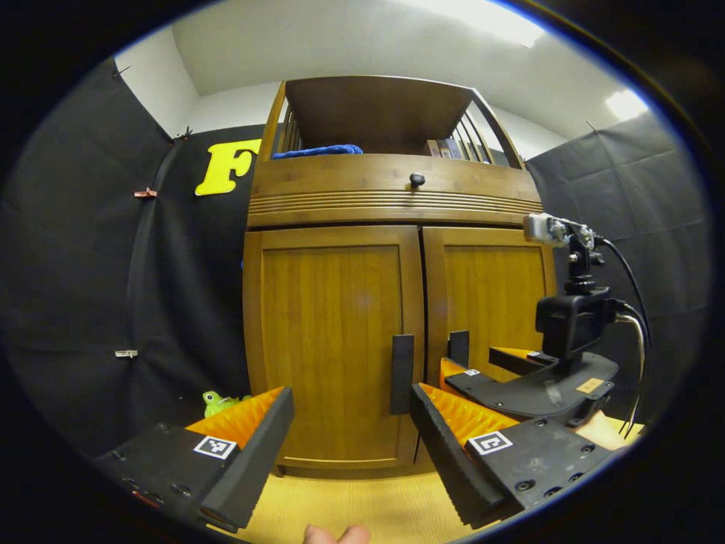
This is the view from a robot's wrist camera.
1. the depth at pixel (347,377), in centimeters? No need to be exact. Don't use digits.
Thirty-five centimetres
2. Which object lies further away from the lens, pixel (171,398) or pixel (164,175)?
Pixel (164,175)
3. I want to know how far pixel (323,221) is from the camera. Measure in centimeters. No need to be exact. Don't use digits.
Thirty-seven centimetres
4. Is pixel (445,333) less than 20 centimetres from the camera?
No
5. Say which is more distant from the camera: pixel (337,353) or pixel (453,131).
Pixel (453,131)
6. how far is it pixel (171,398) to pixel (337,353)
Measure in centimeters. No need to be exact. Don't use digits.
Eighty-eight centimetres
